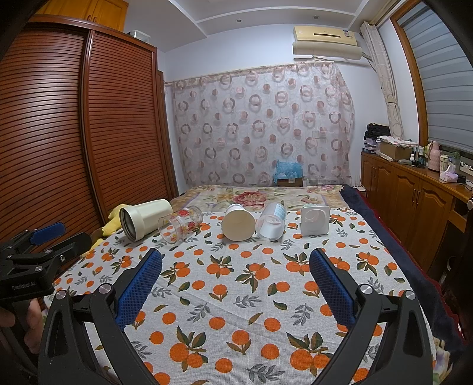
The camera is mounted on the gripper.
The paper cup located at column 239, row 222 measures 74 millimeters across.
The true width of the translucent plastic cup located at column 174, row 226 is 58 millimeters.
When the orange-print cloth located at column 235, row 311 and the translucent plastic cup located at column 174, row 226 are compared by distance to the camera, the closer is the orange-print cloth.
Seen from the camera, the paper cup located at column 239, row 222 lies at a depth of 369 millimeters.
